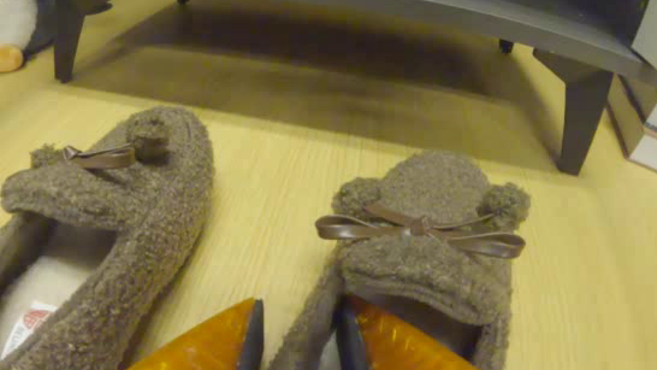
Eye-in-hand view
Prompt: Please report the distance between the lens and the point at (247, 71). I need it in centimeters.
Response: Measured from the camera, the point at (247, 71) is 33.5 cm away.

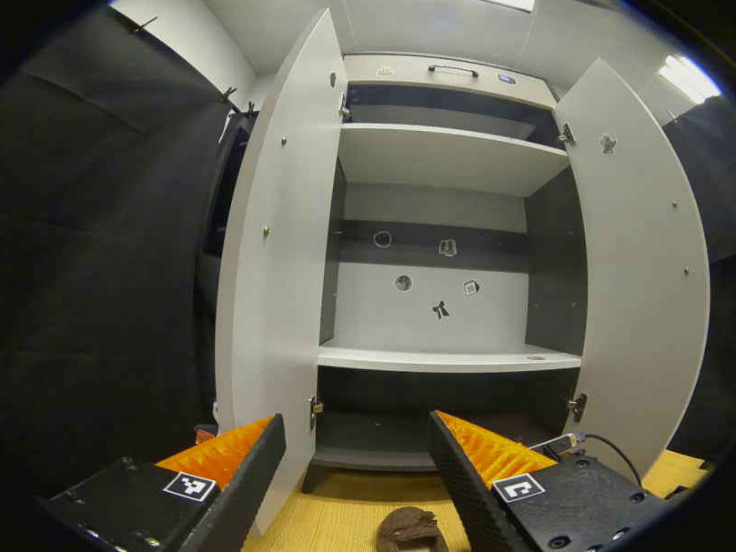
Prompt: Please report the distance between the lens and the tall grey-and-white wooden shoe cabinet at (441, 232). I need it in centimeters.
Response: Measured from the camera, the tall grey-and-white wooden shoe cabinet at (441, 232) is 73.9 cm away.

